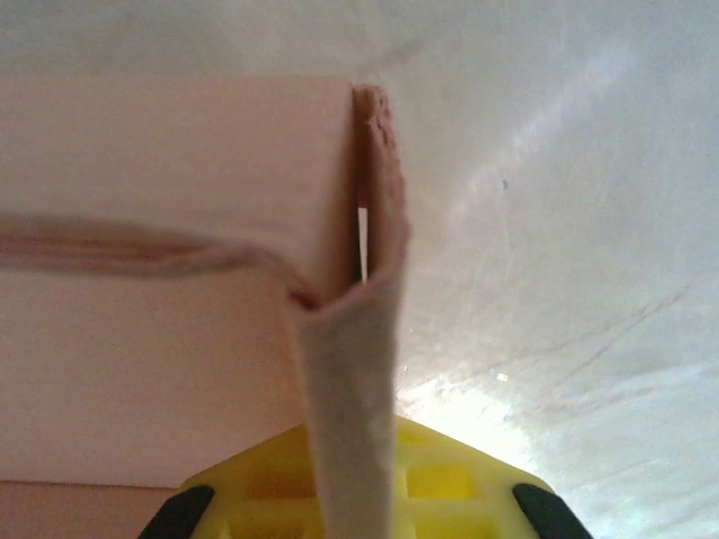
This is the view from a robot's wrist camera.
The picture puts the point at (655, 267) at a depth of 4 inches.
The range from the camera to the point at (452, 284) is 4 inches.
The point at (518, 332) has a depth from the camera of 4 inches.
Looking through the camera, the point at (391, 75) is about 3 inches away.
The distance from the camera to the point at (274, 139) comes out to 3 inches.
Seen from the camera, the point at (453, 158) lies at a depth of 3 inches.
